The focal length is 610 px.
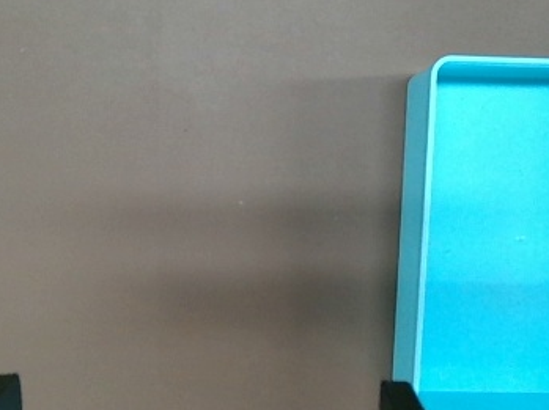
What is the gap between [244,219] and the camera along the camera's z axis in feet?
1.848

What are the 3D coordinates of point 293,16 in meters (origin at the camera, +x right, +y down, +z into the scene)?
(0.016, -0.168, 0.534)

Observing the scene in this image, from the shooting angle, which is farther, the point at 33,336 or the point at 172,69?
the point at 33,336

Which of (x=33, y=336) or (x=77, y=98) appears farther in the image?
(x=33, y=336)

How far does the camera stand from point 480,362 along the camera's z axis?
0.596 metres

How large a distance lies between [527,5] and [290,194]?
0.271 m

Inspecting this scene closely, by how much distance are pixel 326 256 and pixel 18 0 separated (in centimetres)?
36.2

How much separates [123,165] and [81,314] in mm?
149

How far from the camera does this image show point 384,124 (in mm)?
554

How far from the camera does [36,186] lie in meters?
0.549

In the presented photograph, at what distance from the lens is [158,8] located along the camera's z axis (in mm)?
527

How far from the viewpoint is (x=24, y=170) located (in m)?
0.546

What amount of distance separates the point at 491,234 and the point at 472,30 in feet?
0.616

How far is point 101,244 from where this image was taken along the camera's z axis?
0.561 meters

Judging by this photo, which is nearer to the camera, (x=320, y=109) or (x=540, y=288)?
(x=320, y=109)

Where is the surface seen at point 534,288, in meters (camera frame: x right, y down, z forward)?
(0.243, 0.078, 0.586)

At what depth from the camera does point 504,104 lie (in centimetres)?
55.4

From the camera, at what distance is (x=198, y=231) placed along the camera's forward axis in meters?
0.563

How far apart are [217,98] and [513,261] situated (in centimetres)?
31.4

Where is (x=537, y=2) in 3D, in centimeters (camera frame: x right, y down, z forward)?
(23.4, -18.1, 54.2)

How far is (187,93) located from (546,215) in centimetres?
34.9
